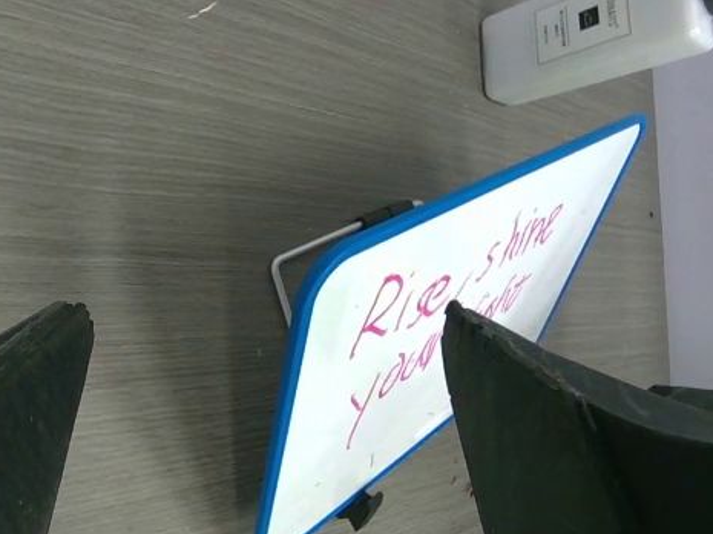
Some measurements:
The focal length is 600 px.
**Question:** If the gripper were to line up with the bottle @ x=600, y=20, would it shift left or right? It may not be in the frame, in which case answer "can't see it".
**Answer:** Relative to the gripper, the bottle @ x=600, y=20 is on the right.

